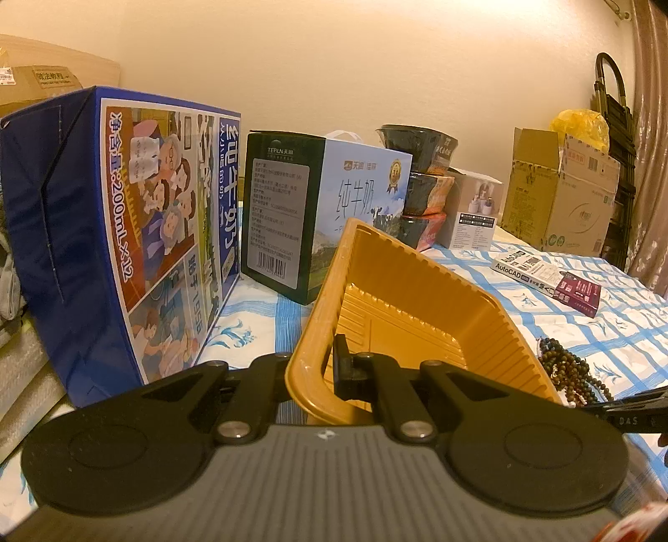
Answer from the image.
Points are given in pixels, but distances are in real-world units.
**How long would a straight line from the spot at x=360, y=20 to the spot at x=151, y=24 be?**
34.3 in

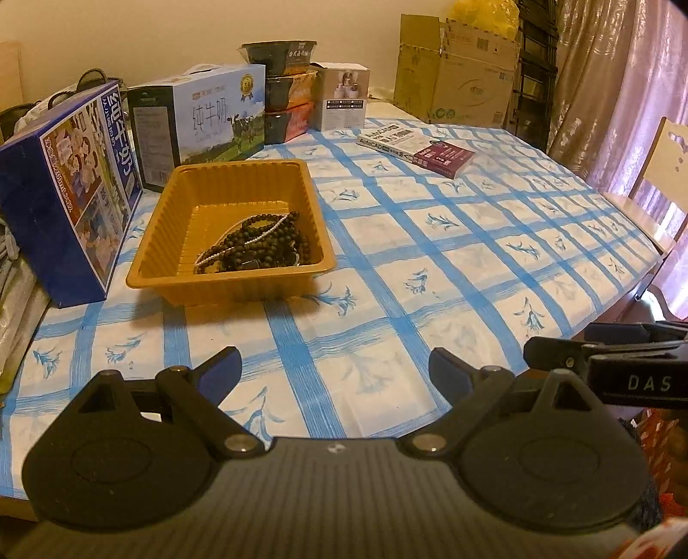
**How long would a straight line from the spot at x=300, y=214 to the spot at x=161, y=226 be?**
7.3 in

